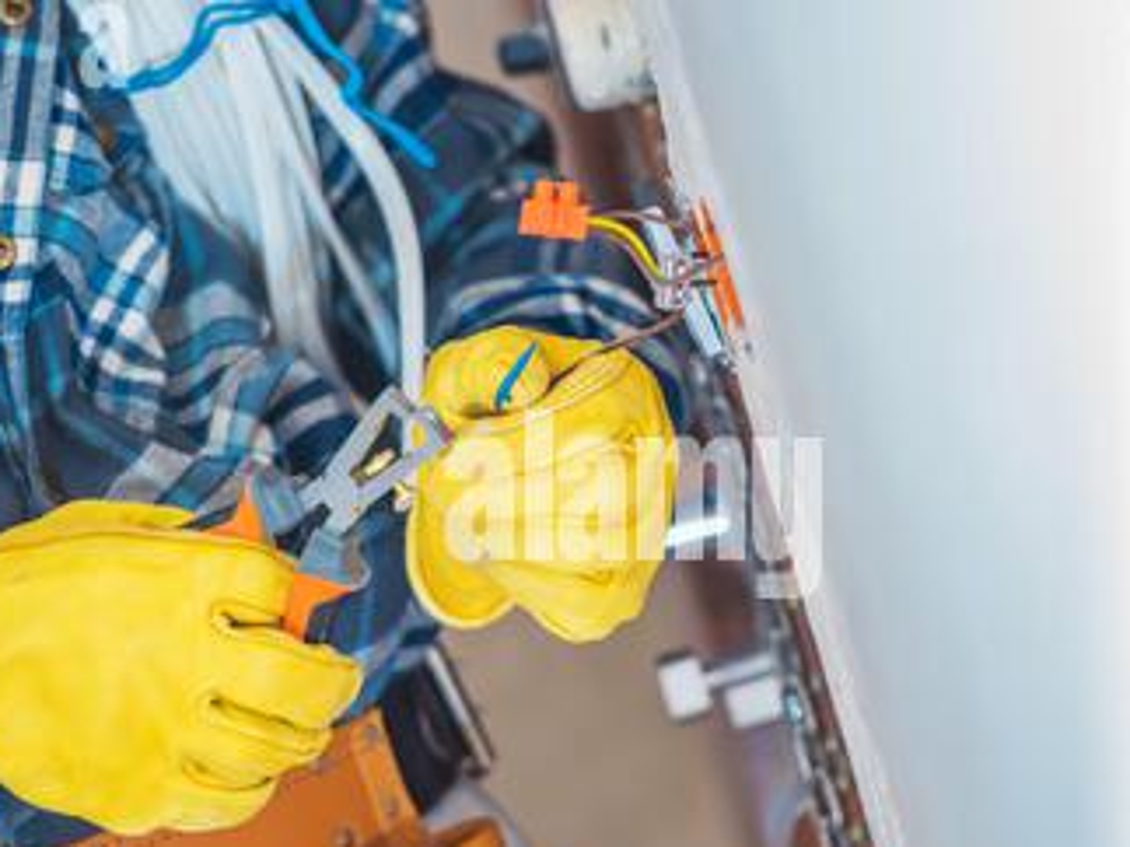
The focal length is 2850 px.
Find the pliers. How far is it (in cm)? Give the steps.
Location: (337, 502)
Endpoints: (285, 628), (421, 407)
Apparent size = √((421 - 285)² + (628 - 407)²) = 259 px
Actual size ≈ 10.1 cm
Distance = focal length × actual size / apparent size = 2850 × 10.1 / 259 = 111.1 cm
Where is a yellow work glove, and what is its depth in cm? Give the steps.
Location: (544, 484)
Endpoints: (533, 614), (554, 337)
Apparent size = √((554 - 533)² + (614 - 337)²) = 278 px
Actual size ≈ 10.7 cm
Distance = focal length × actual size / apparent size = 2850 × 10.7 / 278 = 109.7 cm
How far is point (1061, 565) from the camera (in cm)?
84.9
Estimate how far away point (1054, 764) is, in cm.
87.0
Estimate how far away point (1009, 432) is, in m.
0.87
